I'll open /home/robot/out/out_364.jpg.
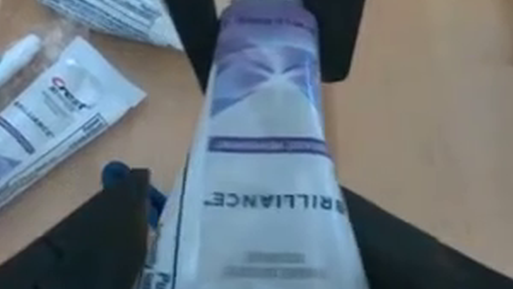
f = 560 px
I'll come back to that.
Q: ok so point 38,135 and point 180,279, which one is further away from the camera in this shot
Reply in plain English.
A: point 38,135
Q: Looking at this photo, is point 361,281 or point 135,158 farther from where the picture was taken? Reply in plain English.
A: Point 135,158 is further away.
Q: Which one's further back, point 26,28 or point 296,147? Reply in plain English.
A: It's point 26,28.
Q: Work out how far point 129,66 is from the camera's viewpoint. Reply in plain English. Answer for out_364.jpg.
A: Looks like 0.214 metres.
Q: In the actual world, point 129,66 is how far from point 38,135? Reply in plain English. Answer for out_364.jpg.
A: roughly 0.049 metres
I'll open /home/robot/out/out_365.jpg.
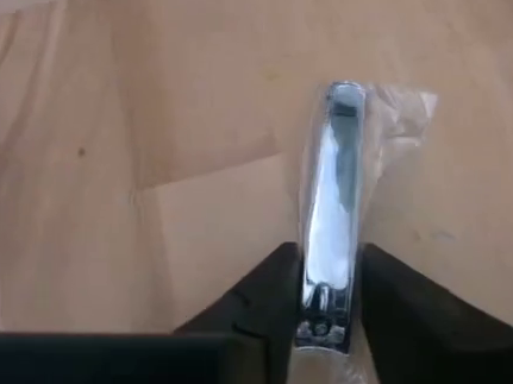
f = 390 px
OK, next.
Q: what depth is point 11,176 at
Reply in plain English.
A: About 0.127 metres from the camera.
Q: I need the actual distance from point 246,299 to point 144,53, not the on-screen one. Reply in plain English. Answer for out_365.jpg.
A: ~0.093 metres
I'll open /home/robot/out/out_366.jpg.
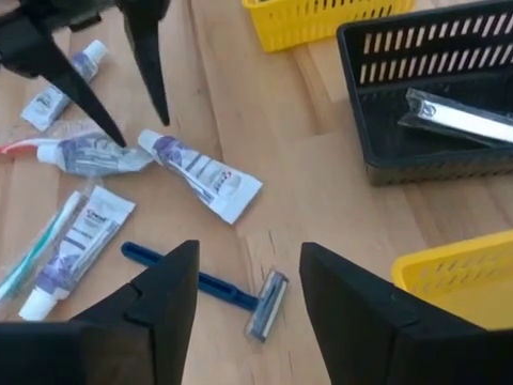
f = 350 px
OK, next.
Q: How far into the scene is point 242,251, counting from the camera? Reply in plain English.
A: Around 0.233 metres.
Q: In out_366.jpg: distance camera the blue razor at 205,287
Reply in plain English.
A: Estimated at 0.217 metres.
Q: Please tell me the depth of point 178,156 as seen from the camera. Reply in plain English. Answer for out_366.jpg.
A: That's 0.246 metres.
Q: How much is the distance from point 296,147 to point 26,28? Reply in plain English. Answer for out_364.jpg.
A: Straight line: 0.178 metres.
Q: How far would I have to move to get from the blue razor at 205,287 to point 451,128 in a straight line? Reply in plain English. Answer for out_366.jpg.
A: That's roughly 0.191 metres.
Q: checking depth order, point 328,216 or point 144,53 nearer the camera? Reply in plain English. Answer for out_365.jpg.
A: Looks like point 328,216.
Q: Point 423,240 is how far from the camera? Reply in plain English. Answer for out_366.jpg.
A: Around 0.225 metres.
